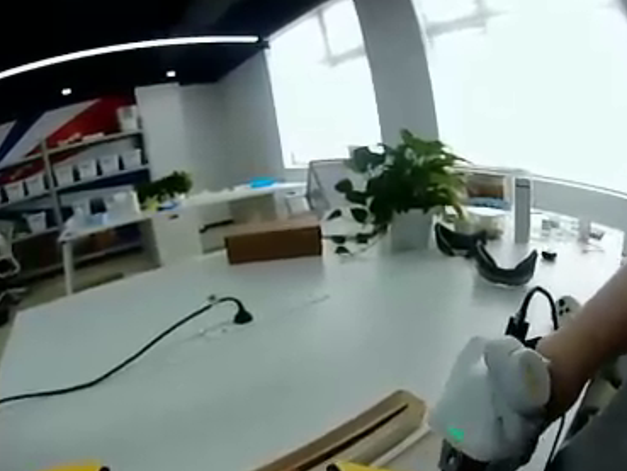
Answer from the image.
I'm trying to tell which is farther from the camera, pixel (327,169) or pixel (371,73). pixel (371,73)
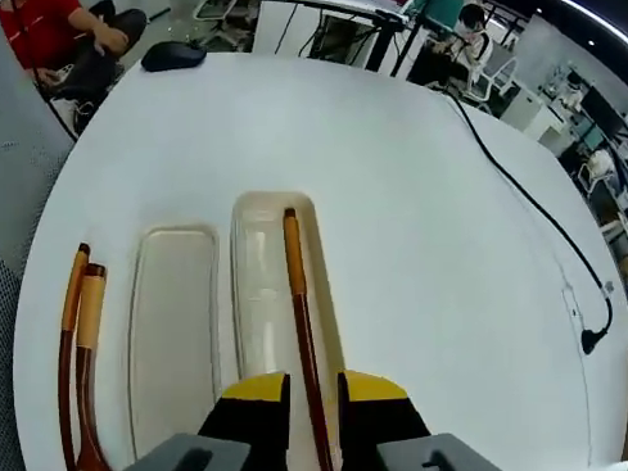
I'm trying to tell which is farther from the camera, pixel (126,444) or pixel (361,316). pixel (361,316)
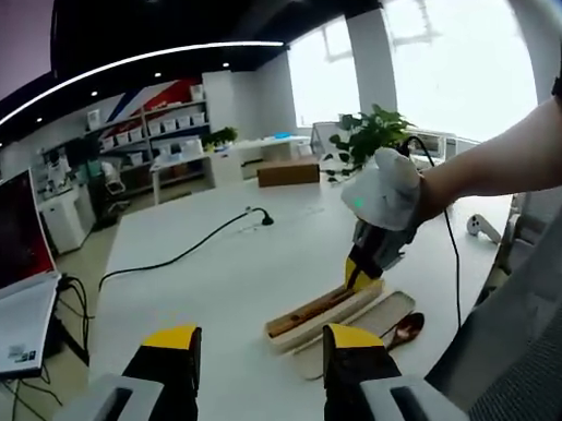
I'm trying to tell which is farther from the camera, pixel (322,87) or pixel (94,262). pixel (322,87)
